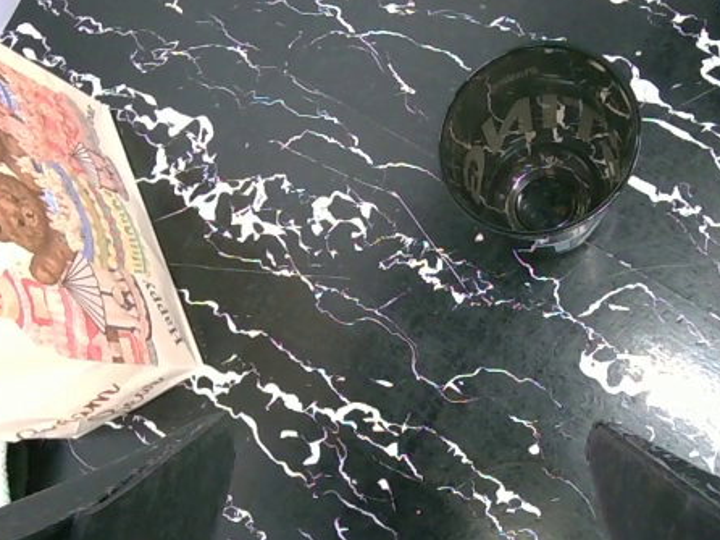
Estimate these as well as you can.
(1) If the black cup @ (x=541, y=126) were slid left in the camera's view with the gripper held still, would the two get closer?
Solution: yes
(2) Want the printed paper bag @ (x=44, y=325) closer to the image centre? Push it from which side, left or right?
Solution: left
(3) Someone directly behind the camera, looking where it looks, wants to face the black cup @ (x=541, y=126). Should they turn left or right?
Solution: right
